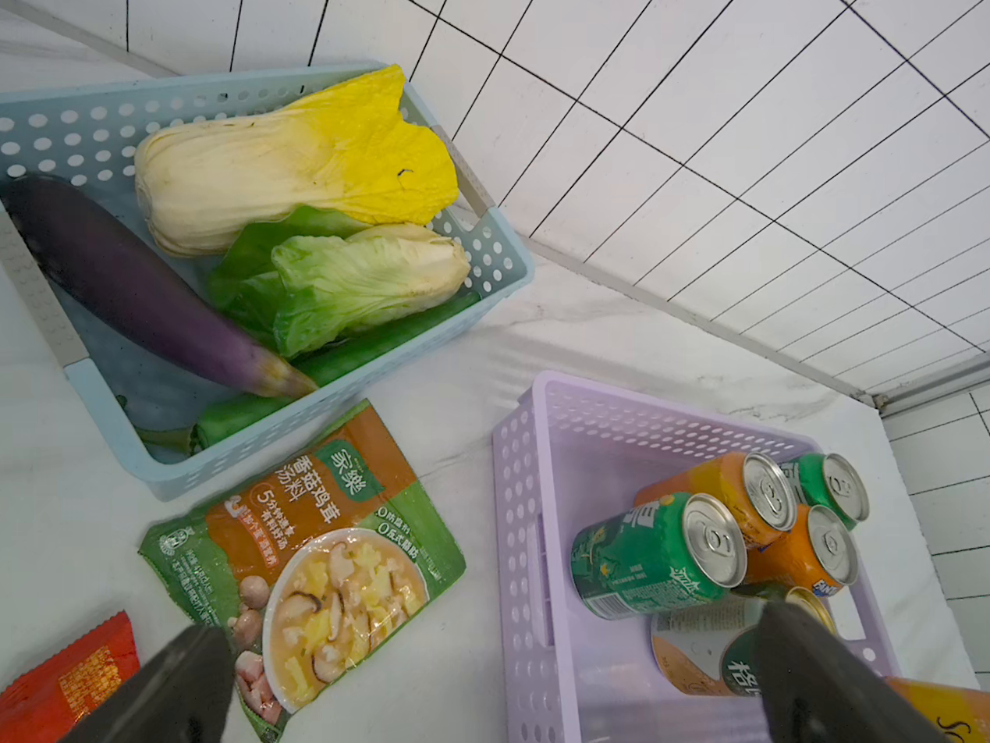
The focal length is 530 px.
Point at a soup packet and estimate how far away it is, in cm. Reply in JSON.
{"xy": [314, 558], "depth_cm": 31.3}
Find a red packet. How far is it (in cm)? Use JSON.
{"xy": [8, 737], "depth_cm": 21.3}
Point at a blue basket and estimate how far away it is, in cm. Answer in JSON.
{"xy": [65, 132], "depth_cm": 29.5}
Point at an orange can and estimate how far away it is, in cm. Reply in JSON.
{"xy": [741, 480], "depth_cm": 37.8}
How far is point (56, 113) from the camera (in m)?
0.285
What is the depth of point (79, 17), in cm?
40.5
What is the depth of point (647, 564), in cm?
33.5
